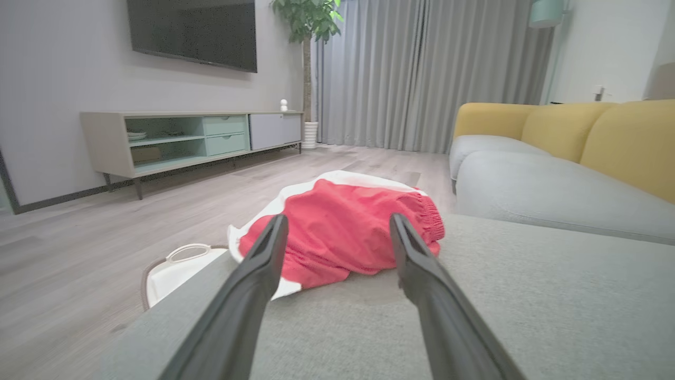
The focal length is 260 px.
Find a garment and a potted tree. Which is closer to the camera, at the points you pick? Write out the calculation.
Garment: pixel (338, 207), depth ~ 29.9 cm
Potted tree: pixel (310, 15), depth ~ 284.5 cm
Comparison: 29.9 < 284.5
Closer: garment
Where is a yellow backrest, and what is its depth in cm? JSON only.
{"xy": [559, 123], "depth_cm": 168.8}
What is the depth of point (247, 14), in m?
2.36
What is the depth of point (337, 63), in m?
3.77
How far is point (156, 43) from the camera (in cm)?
168.5
